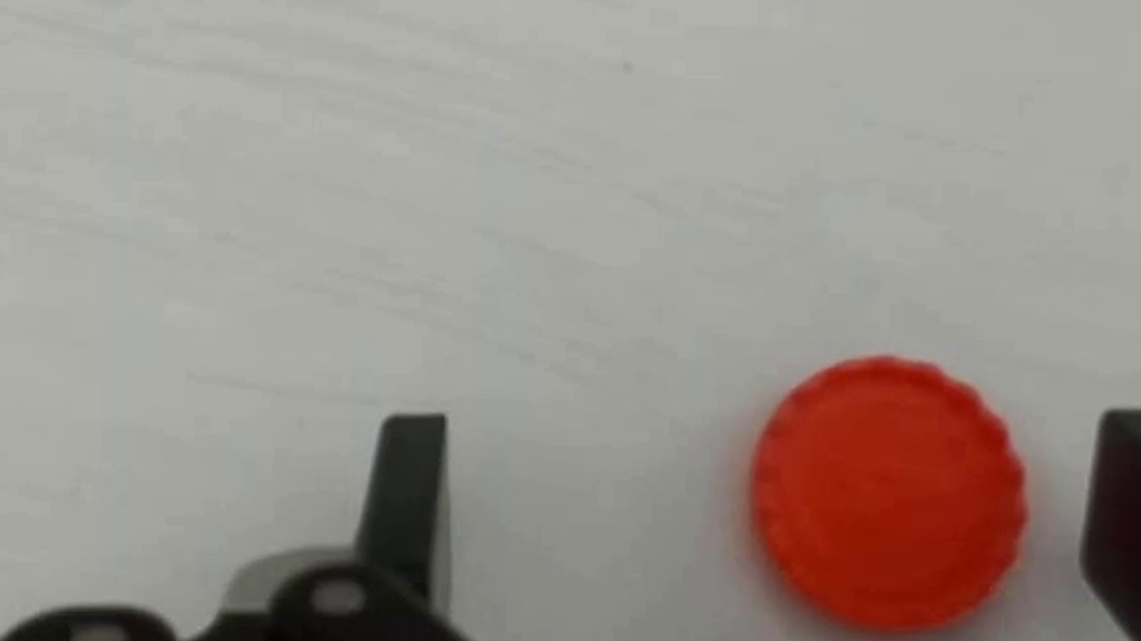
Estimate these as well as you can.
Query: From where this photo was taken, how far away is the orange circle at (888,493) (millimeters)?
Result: Measured from the camera, the orange circle at (888,493) is 168 mm away.
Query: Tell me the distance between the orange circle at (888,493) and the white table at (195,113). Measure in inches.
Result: A straight line from the orange circle at (888,493) to the white table at (195,113) would be 3.8 in long.
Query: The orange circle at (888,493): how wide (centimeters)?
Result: The real-world width of the orange circle at (888,493) is close to 3.3 cm.
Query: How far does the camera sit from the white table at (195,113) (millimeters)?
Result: The white table at (195,113) sits 182 mm from the camera.
